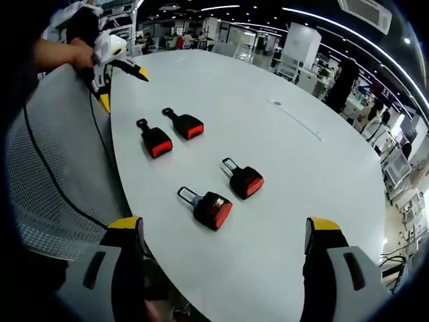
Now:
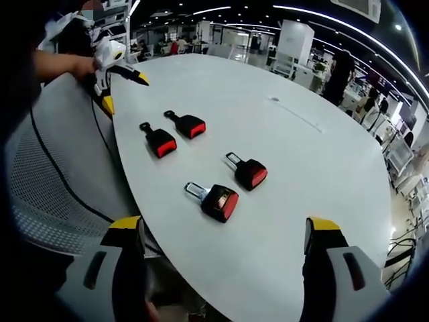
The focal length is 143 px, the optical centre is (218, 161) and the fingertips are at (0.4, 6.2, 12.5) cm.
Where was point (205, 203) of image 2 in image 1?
[197, 210]
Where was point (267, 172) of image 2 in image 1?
[263, 182]
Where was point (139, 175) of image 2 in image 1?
[133, 175]
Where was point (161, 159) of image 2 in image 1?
[155, 160]
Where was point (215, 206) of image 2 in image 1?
[207, 214]
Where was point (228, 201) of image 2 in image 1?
[221, 210]
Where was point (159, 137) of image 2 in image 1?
[156, 136]
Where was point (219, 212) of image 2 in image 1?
[211, 220]
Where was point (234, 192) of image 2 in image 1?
[228, 200]
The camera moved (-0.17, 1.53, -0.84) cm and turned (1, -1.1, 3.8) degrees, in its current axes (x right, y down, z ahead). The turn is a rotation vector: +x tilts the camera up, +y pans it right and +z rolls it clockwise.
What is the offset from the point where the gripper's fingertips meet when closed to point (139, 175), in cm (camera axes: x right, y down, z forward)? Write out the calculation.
Match in image 1: (133, 175)
Lens distortion: too large to triangulate
Estimated depth ~ 26.0 cm
Right of the camera ~ -16.2 cm
Down from the camera ~ 2.9 cm
From the fingertips = (right, down, depth) - fingertips = (-16.2, 2.9, 26.0) - (0.4, 6.2, 12.5) = (-16.6, -3.3, 13.5) cm
Would the fingertips close on that exact spot? no
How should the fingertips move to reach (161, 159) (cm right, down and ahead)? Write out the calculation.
Match in image 1: (155, 160)
Lens distortion: small
Without the rotation = (155, 160) rotated by (-1, 1.1, -3.8) degrees = (158, 167)
Parallax in y = 167 - 159 = 8 px, too small to triangulate
Estimated depth ~ 29.4 cm
Right of the camera ~ -12.6 cm
Down from the camera ~ -0.3 cm
From the fingertips = (right, down, depth) - fingertips = (-12.6, -0.3, 29.4) - (0.4, 6.2, 12.5) = (-13.0, -6.5, 16.9) cm
Would the fingertips close on that exact spot? no
